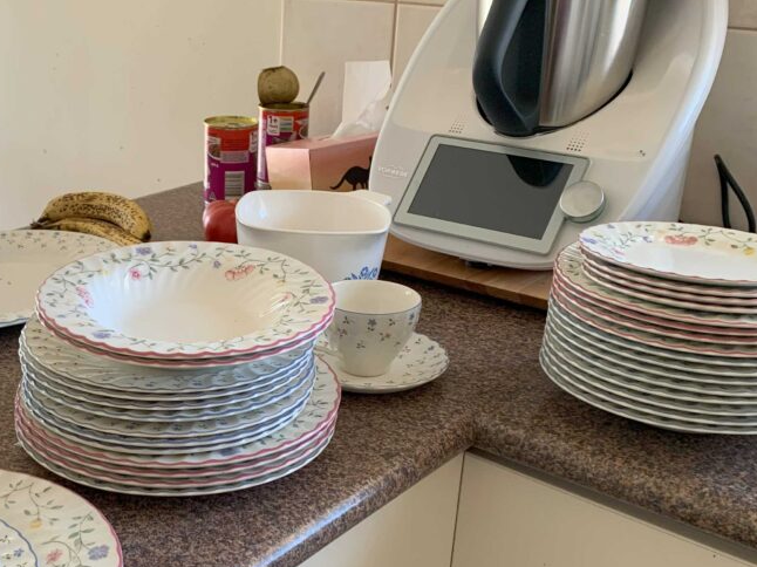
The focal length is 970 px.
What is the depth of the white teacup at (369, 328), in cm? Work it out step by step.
Endpoints: (372, 279), (372, 377)
Actual size ≈ 8.2 cm
Apparent size = 377 − 279 = 98 px
Depth = focal length × actual size ÷ apparent size = 970 × 8.2 ÷ 98 = 81.2 cm
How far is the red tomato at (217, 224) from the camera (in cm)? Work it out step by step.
Endpoints: (219, 200), (219, 242)
Actual size ≈ 4.8 cm
Apparent size = 242 − 200 = 42 px
Depth = focal length × actual size ÷ apparent size = 970 × 4.8 ÷ 42 = 110.9 cm
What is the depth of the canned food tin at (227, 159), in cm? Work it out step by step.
Endpoints: (230, 115), (230, 200)
Actual size ≈ 10.7 cm
Apparent size = 200 − 115 = 85 px
Depth = focal length × actual size ÷ apparent size = 970 × 10.7 ÷ 85 = 122.1 cm
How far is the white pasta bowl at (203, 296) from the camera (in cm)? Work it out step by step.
Endpoints: (34, 303), (335, 303)
Actual size ≈ 23.3 cm
Apparent size = 335 − 34 = 301 px
Depth = focal length × actual size ÷ apparent size = 970 × 23.3 ÷ 301 = 75.1 cm
